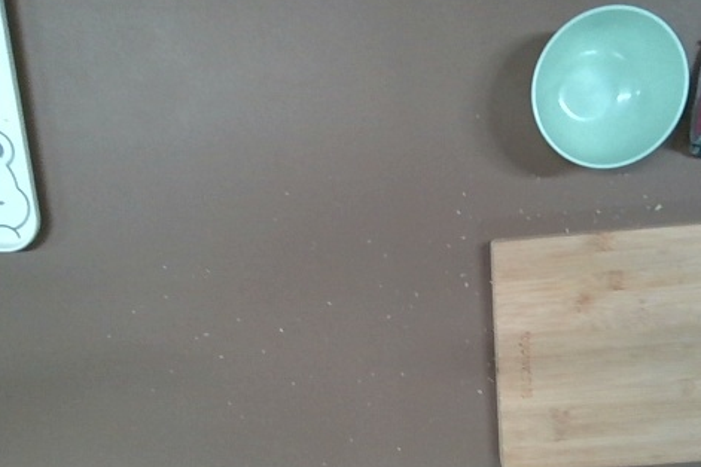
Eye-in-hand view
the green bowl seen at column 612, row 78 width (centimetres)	11.7
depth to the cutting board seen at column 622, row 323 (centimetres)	53.0
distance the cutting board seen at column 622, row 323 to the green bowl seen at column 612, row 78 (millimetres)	216
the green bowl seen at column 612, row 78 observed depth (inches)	18.6
